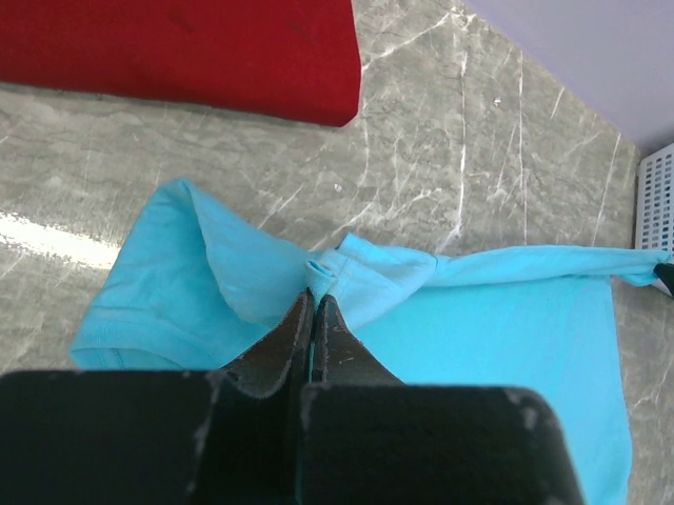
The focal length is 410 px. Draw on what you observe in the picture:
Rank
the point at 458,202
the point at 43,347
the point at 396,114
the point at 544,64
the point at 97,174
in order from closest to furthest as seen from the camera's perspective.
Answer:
the point at 43,347 < the point at 97,174 < the point at 396,114 < the point at 458,202 < the point at 544,64

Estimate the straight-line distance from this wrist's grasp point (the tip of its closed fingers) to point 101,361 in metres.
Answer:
0.178

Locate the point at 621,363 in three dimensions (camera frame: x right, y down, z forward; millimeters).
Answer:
(401, 152, 570)

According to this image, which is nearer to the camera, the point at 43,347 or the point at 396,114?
the point at 43,347

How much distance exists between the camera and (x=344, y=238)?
1.070 feet

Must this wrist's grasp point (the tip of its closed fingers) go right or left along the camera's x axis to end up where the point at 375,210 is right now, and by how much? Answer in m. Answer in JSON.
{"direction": "right", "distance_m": 0.042}

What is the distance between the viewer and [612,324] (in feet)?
1.823

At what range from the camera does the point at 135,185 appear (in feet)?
0.907

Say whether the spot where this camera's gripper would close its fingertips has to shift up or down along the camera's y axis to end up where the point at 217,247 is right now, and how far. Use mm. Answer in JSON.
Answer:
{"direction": "up", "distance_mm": 22}

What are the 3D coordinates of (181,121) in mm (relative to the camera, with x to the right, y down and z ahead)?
(-111, -97, 296)

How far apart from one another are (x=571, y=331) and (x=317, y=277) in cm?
47.4

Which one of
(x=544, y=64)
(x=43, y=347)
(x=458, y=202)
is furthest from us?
(x=544, y=64)

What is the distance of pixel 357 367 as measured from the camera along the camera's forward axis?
82mm

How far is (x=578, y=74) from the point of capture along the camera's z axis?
53.9 cm

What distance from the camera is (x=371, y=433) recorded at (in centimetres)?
3.1

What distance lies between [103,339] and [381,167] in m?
0.264

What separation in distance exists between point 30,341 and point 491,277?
40.4 cm

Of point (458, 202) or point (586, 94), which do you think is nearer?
point (458, 202)

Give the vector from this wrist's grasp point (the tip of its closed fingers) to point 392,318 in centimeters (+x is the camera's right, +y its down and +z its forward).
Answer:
(5.7, 4.0, 22.5)

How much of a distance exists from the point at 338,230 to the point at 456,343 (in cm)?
17.1

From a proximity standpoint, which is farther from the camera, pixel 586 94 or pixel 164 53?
pixel 586 94

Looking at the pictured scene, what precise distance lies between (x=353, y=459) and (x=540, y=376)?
0.517 m

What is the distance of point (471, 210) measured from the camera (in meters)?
0.441

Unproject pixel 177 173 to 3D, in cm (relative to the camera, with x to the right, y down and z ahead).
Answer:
(-11.2, -5.8, 29.1)

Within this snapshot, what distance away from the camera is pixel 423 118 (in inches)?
16.45

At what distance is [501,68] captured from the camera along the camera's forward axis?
49.1cm

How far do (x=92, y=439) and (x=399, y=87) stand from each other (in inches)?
16.64
